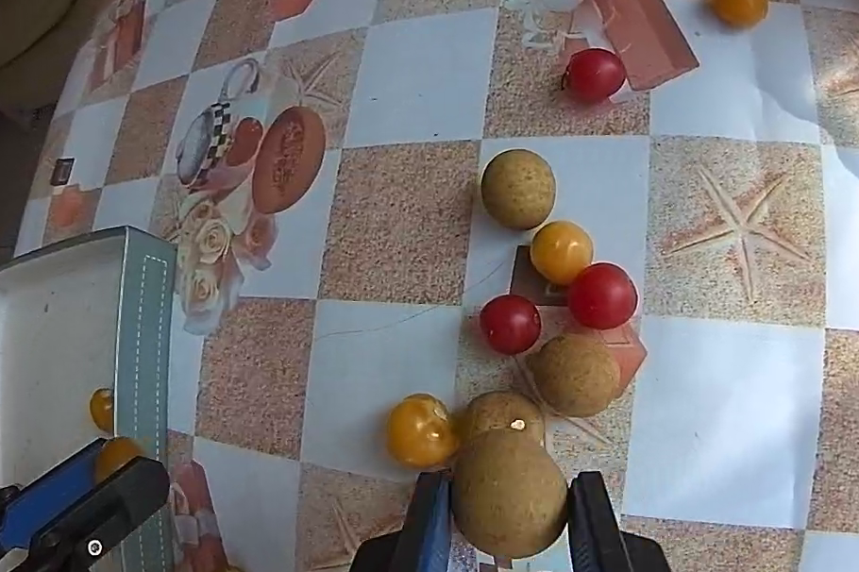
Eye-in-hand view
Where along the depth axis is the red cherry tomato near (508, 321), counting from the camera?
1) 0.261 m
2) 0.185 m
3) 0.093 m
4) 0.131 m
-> 2
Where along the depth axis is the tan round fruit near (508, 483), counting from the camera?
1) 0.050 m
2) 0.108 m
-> 2
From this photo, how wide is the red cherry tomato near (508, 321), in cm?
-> 1.9 cm
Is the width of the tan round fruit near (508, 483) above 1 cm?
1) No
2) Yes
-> 2
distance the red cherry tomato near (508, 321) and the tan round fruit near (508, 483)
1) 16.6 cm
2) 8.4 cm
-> 2
